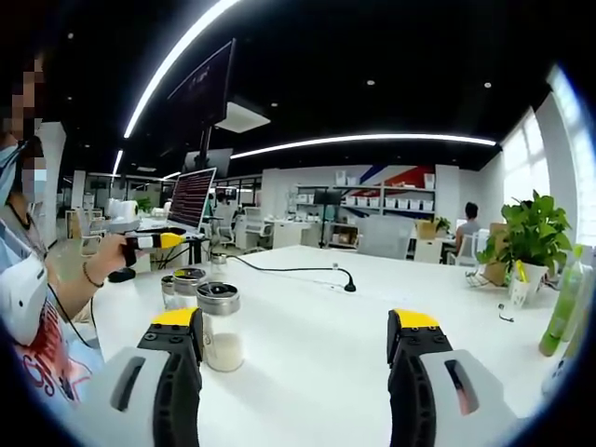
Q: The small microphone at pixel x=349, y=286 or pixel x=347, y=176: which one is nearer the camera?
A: small microphone at pixel x=349, y=286
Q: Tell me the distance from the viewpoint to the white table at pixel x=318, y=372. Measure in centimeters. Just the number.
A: 21.8
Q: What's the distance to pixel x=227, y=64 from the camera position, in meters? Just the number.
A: 0.468
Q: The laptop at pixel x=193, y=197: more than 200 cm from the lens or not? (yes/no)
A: no
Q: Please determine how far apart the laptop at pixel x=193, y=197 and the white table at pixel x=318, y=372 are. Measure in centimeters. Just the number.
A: 70.8
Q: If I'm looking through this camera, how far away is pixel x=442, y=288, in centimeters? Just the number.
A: 52.3
